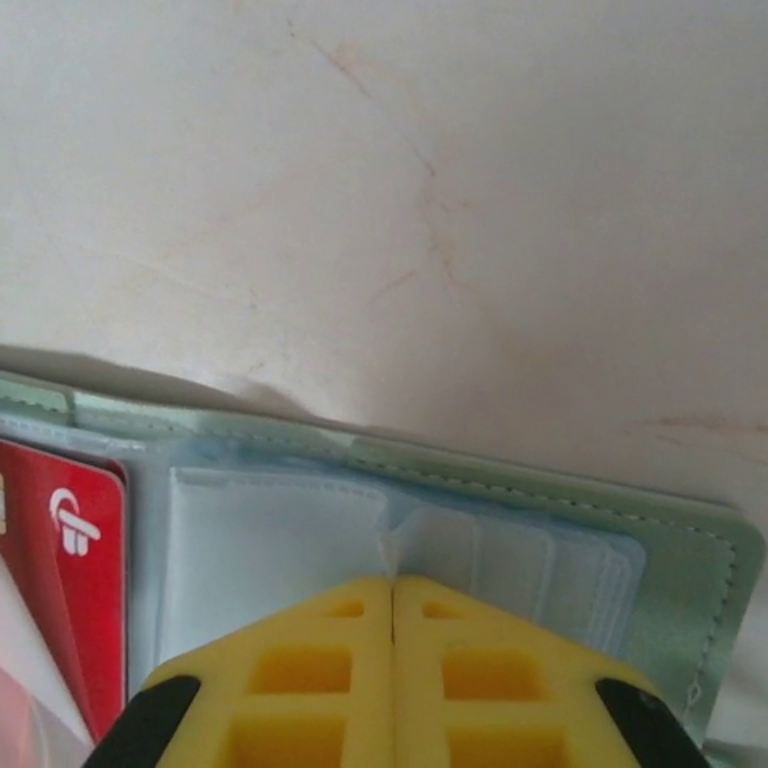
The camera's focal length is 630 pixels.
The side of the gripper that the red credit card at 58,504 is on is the left.
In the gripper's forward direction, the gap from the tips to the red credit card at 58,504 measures 11 millimetres.
